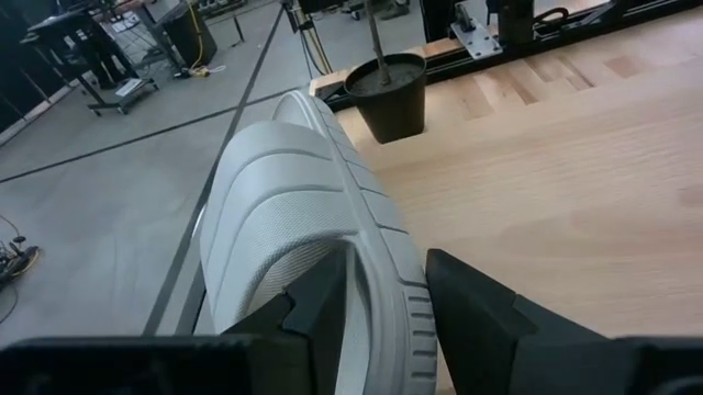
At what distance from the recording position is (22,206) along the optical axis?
2856mm

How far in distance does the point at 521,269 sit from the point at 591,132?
121 millimetres

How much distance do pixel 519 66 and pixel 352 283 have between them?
625 mm

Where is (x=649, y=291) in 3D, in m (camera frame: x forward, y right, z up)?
(0.155, 0.130, -0.040)

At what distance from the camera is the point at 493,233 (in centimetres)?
20.0

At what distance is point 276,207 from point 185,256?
6.524ft

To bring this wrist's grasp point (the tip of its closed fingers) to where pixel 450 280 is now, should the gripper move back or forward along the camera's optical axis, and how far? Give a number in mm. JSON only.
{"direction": "back", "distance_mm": 25}

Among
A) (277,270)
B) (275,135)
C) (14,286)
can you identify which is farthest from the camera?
(14,286)

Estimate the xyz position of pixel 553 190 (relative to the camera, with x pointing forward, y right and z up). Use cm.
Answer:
(20.9, 11.7, 0.6)

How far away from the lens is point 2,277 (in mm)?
2177

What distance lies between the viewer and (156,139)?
302.2 cm

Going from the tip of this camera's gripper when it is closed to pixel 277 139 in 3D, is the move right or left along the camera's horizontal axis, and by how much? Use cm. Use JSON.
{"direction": "left", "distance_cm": 4.0}

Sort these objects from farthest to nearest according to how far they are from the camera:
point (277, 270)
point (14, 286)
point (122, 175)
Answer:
point (122, 175) > point (14, 286) > point (277, 270)

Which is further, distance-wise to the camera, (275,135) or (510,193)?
(510,193)

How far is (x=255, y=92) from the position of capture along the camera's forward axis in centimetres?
311.0

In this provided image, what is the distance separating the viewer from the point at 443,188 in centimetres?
23.7

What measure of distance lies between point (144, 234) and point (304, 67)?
1.935 m

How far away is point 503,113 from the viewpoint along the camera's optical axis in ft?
0.904

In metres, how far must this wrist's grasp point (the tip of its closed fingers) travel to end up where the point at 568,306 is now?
0.105

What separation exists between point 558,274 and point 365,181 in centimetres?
11.2

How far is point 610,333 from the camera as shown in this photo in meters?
0.148

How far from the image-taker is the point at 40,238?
2433 mm

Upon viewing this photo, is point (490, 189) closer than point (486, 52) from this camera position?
Yes

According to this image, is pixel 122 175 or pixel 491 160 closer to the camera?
pixel 491 160

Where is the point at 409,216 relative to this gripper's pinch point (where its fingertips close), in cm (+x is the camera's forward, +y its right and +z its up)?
(11.8, 2.5, 0.9)

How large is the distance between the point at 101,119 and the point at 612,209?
4.677 metres

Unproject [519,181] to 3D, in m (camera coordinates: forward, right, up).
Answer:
(0.222, 0.103, 0.012)
